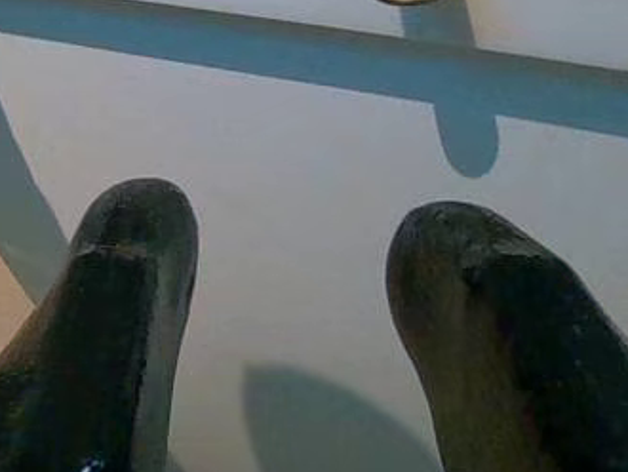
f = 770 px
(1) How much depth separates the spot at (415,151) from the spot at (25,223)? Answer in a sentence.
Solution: Along the optical axis, the spot at (25,223) is offset behind the spot at (415,151) by 7.0in.
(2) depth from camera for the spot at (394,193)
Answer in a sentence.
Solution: Looking through the camera, the spot at (394,193) is about 11.2in away.
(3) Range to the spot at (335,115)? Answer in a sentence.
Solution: Seen from the camera, the spot at (335,115) lies at a depth of 10.2in.
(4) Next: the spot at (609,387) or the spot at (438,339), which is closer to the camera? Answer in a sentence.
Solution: The spot at (609,387) and the spot at (438,339) differ in depth, and the closer of them is the spot at (609,387).
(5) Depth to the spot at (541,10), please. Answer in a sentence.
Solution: From the viewpoint of this photo, the spot at (541,10) is 7.3in away.
